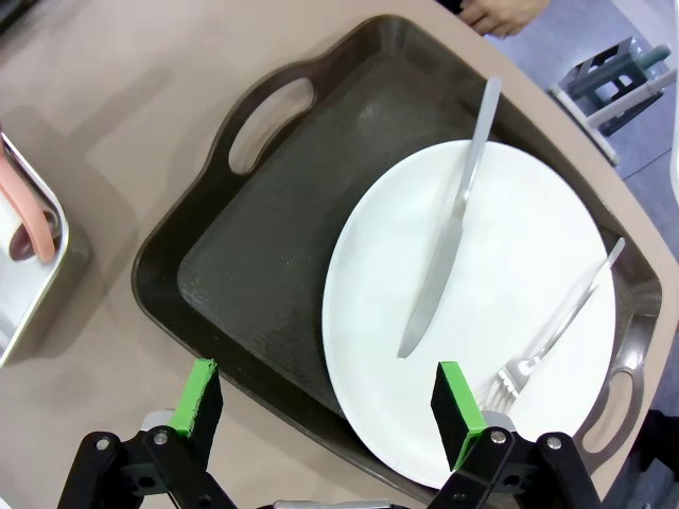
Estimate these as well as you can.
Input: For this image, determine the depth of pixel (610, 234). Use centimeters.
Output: It's 30.2 cm away.
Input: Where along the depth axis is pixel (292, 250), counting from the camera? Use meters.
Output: 0.252 m from the camera.
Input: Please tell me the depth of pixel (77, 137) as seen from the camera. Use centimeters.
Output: Depth: 23.0 cm.
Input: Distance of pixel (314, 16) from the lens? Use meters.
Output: Its depth is about 0.279 m.
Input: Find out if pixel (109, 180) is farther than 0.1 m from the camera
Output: yes
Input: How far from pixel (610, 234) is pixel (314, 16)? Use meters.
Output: approx 0.332 m
